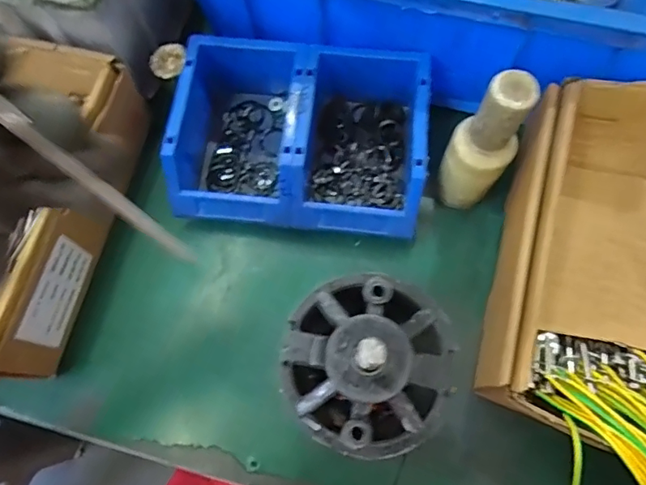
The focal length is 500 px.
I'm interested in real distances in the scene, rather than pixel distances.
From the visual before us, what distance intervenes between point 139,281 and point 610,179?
17.23 inches

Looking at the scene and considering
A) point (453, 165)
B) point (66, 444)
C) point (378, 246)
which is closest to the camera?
point (453, 165)

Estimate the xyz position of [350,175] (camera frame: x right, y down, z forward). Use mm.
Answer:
(26, -63, 471)

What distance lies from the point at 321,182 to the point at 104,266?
0.708 feet

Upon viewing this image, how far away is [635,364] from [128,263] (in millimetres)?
420

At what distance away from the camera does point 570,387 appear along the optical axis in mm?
344

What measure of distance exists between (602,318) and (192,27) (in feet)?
1.576

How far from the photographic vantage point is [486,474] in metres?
0.394

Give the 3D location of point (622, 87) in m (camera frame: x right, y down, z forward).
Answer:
(0.246, -0.127, 0.410)

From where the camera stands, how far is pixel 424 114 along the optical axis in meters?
0.415

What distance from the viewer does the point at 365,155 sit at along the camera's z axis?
0.477 meters

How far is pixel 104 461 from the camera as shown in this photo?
1.062 metres

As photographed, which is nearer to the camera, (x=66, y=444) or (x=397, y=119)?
(x=397, y=119)

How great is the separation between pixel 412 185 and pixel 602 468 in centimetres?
27.1

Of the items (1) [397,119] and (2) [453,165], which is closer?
(2) [453,165]

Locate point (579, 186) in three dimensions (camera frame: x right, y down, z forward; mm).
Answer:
(226, -49, 442)

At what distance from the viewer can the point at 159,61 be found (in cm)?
44.7

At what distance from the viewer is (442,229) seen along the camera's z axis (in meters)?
0.460

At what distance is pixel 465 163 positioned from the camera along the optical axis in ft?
1.273

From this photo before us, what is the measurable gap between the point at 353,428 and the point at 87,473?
3.509 ft

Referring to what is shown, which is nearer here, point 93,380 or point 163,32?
point 93,380

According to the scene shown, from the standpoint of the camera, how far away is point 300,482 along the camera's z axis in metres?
0.408

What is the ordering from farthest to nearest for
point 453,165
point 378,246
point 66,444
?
point 66,444, point 378,246, point 453,165
